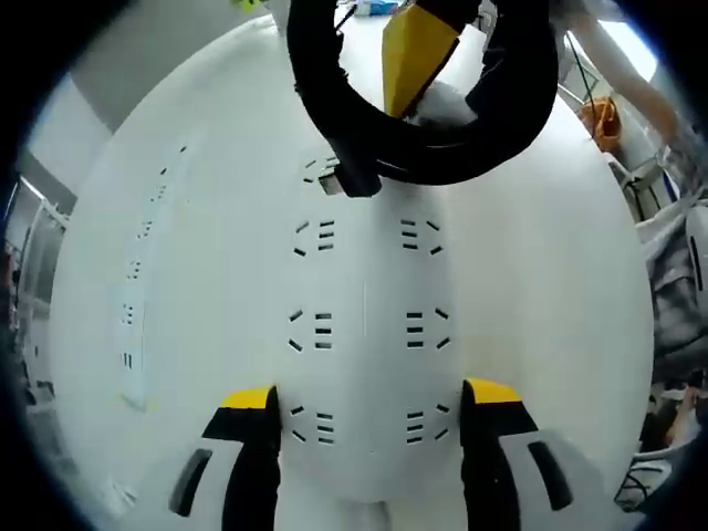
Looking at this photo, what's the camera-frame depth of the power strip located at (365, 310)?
around 10.5 cm

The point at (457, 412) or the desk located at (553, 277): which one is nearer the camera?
the point at (457, 412)

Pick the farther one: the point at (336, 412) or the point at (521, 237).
the point at (521, 237)

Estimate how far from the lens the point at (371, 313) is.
around 10.5 cm

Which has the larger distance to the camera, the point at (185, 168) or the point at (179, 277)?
the point at (185, 168)

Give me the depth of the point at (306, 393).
around 9.8 cm

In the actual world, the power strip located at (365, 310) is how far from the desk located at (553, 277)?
around 14.5 cm

